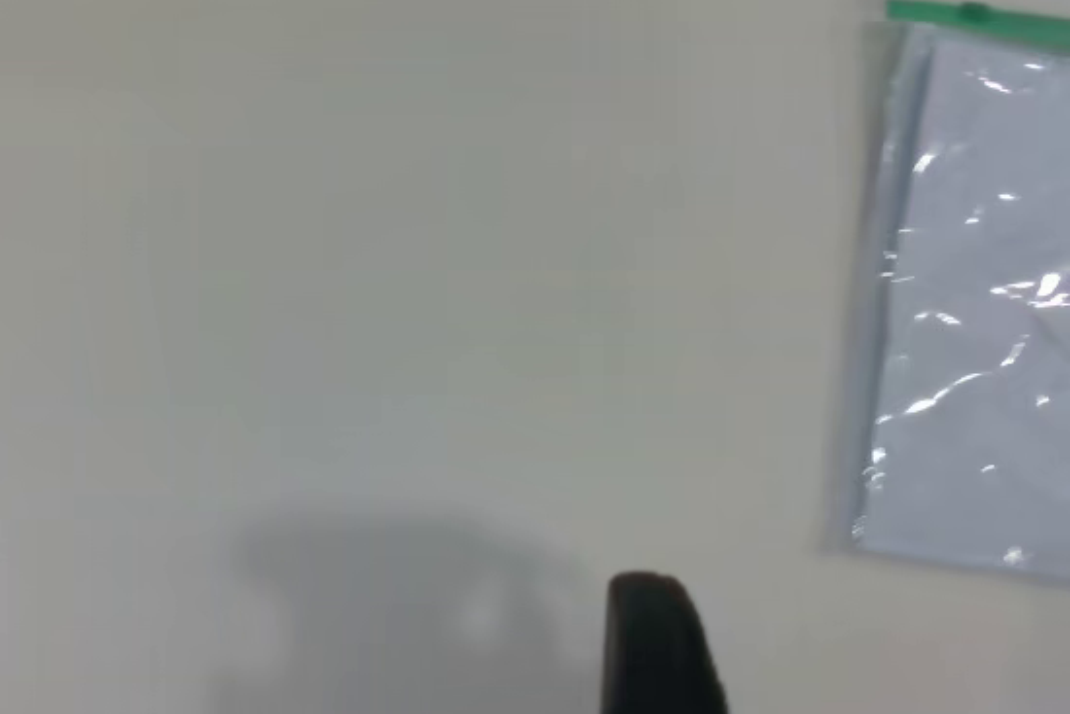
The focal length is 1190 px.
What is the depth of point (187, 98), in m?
0.532
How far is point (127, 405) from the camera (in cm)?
50.5
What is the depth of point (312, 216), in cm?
52.1
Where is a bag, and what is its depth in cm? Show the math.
Pixel: (973, 286)
Edges: (960, 6), (960, 563)
Apparent span = 563 − 6 = 557 px
Physical span ≈ 24.2 cm
Distance from the camera = focal length × physical span ÷ apparent span = 1190 × 24.2 ÷ 557 = 51.7 cm
